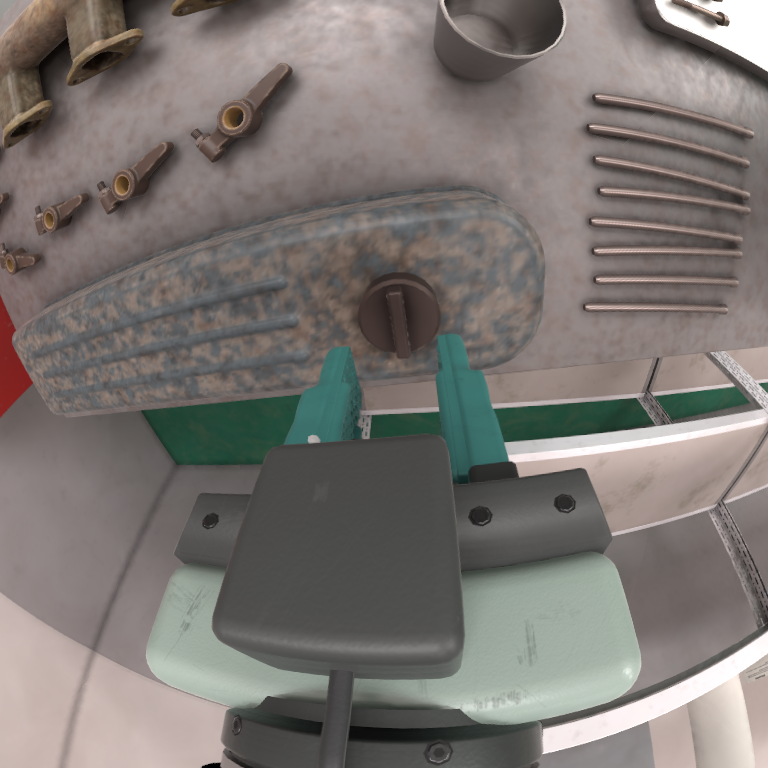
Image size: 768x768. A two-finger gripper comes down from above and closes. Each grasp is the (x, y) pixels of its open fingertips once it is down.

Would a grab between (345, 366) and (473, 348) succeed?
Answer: No

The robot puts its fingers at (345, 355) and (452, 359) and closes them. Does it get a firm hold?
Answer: No

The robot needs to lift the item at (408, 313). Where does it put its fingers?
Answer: [[342, 307], [457, 310]]

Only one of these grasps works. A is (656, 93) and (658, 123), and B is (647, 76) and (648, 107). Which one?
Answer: A

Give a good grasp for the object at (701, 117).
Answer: [[681, 97], [684, 130]]

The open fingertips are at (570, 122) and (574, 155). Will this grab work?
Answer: No

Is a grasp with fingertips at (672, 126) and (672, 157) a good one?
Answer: Yes

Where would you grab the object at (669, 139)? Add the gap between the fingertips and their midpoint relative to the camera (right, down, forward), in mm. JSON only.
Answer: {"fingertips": [[677, 126], [677, 160]], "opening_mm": 31, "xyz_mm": [250, -205, 177]}

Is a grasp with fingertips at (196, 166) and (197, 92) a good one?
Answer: No

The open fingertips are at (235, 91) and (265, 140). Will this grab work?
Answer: Yes

